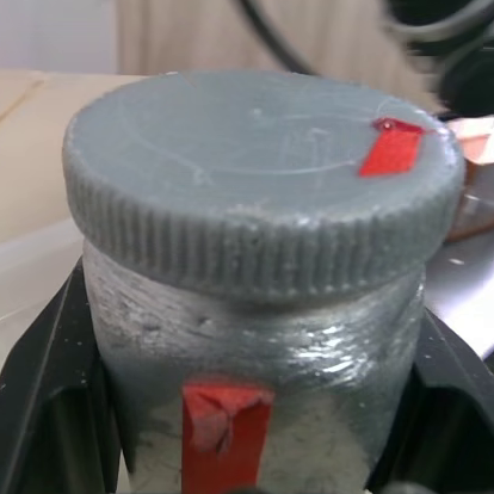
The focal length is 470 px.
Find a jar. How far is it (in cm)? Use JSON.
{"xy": [245, 259], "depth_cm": 5.0}
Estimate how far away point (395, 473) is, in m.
0.065
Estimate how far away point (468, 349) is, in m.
0.065
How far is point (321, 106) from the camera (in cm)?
6.5
